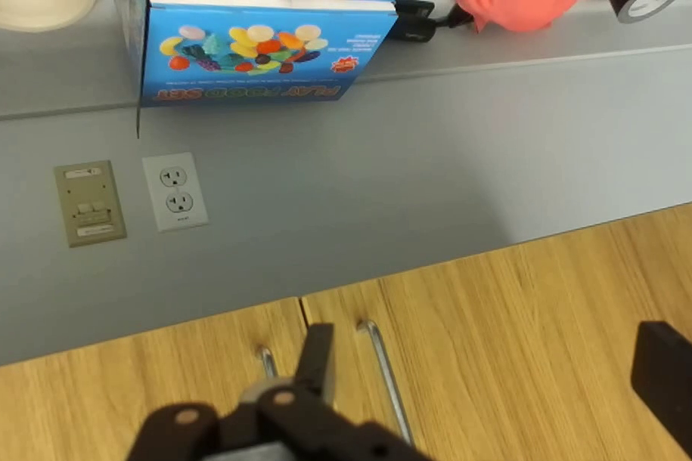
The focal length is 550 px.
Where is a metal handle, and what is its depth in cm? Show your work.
Pixel: (366, 326)
Edges: (365, 320), (412, 438)
Size in the image = √((412 - 365)² + (438 - 320)²) = 127 px
Physical size ≈ 9.3 cm
Depth = focal length × physical size / size in the image = 550 × 9.3 / 127 = 40.3 cm
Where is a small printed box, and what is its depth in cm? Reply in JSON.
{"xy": [218, 50], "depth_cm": 61.1}
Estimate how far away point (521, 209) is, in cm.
95.5
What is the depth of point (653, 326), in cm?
15.1
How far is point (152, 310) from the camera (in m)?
0.750
